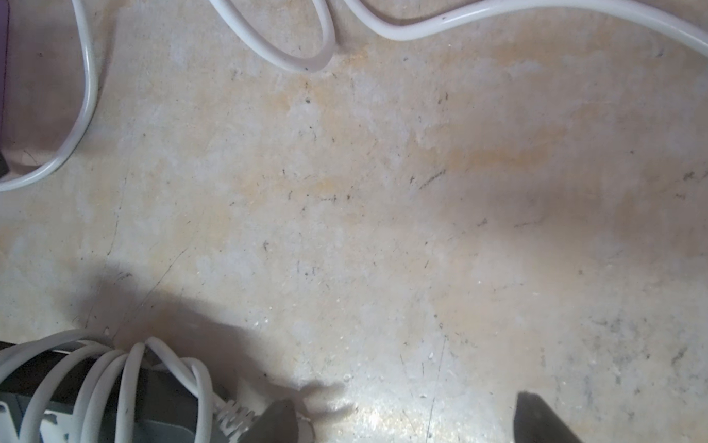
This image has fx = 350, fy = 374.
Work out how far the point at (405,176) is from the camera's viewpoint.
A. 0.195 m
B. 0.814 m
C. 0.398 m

A

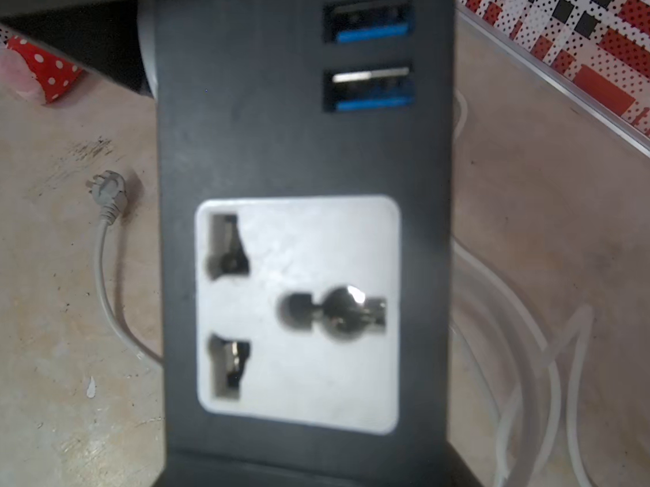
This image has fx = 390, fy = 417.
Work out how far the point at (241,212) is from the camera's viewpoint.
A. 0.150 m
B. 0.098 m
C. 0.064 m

C

